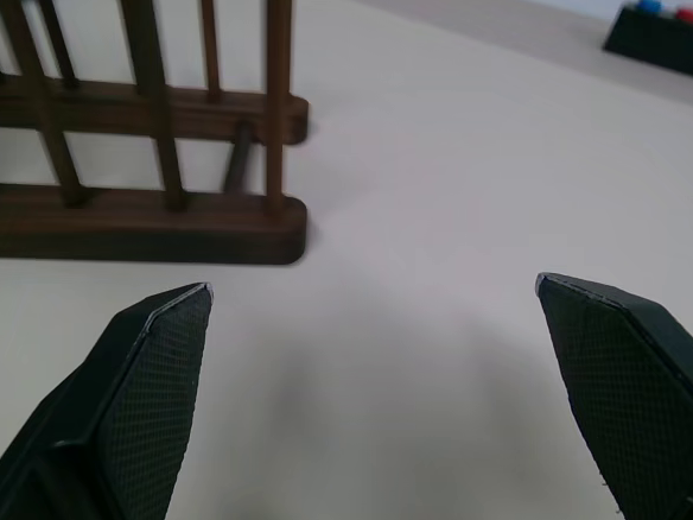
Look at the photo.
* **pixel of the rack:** [138, 223]
